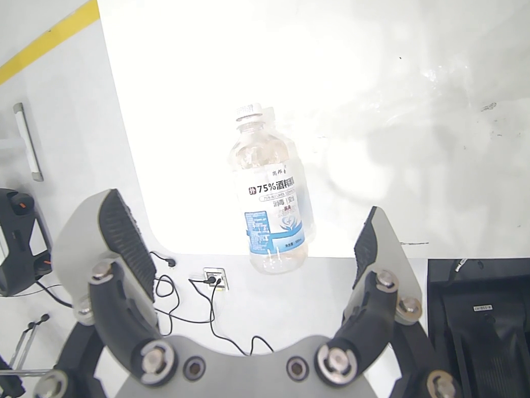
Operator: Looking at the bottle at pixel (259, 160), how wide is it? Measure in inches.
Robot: 2.4 inches.
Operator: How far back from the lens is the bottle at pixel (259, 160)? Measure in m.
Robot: 0.243 meters.
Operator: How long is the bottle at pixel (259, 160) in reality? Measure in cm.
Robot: 17.7 centimeters.
